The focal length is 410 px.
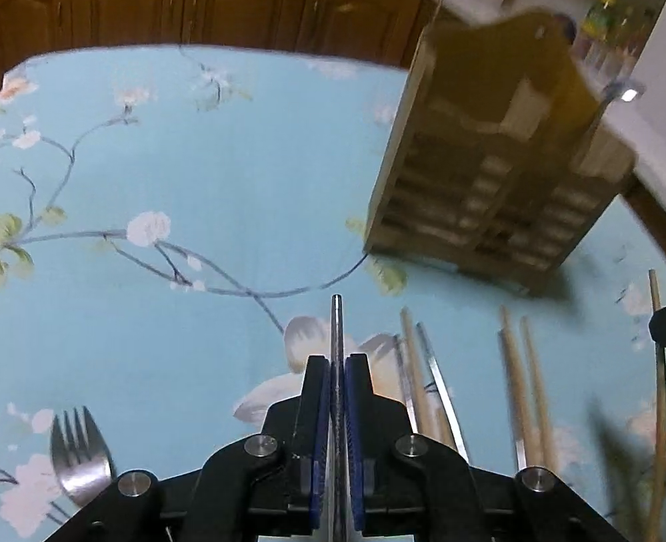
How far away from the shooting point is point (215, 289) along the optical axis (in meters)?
0.23

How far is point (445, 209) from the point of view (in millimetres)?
247

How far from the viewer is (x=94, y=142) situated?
0.29 metres

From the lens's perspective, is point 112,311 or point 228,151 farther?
point 228,151

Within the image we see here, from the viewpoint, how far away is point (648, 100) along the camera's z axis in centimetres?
68.8

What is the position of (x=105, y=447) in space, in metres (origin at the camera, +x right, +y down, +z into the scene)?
(-0.107, 0.083, 0.159)

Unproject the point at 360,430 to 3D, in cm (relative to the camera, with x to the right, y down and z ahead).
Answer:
(0.6, 3.5, 8.5)

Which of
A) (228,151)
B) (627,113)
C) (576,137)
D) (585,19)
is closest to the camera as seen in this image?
(576,137)

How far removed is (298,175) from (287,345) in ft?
0.49

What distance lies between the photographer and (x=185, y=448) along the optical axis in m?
0.17

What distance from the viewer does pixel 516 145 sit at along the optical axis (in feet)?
0.67

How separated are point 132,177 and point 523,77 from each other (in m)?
0.29

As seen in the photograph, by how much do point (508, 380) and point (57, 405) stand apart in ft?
0.85

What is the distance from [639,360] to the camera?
0.893ft

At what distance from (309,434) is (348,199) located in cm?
24.5

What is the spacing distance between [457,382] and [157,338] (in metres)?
0.17

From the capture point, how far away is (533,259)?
26.6cm

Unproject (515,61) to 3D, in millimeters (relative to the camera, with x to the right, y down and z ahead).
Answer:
(119, -135, 223)

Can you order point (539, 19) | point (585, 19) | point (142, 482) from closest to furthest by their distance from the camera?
point (142, 482), point (539, 19), point (585, 19)

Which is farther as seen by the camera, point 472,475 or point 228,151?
point 228,151

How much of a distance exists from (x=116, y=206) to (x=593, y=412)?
361mm

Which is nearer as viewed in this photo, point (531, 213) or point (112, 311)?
point (112, 311)

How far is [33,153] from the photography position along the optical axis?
10.66 inches
